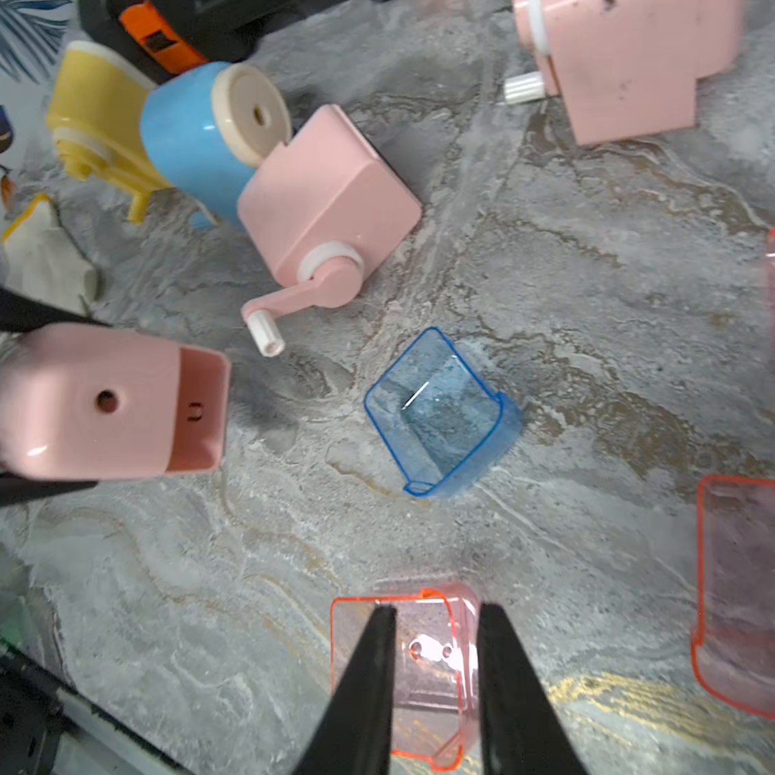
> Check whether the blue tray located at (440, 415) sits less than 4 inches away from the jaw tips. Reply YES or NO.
NO
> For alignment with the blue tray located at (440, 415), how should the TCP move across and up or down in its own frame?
left: 0.1 inches / down: 1.3 inches
